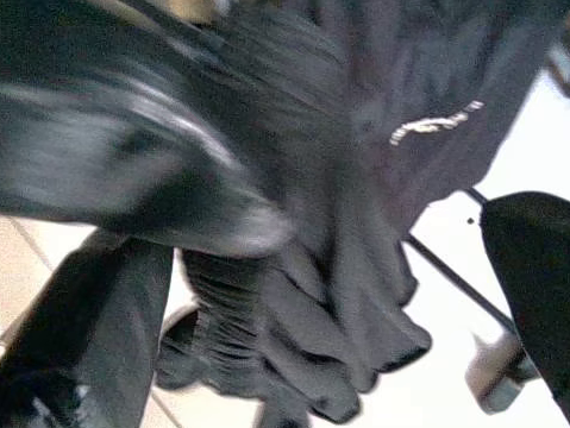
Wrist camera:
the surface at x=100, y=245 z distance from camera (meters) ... 0.079
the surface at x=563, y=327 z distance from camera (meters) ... 0.078
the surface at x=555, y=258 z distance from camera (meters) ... 0.079
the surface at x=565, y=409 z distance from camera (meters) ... 0.077
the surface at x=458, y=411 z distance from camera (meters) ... 0.774
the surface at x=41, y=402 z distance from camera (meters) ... 0.070
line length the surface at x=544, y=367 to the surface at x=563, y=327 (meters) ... 0.010
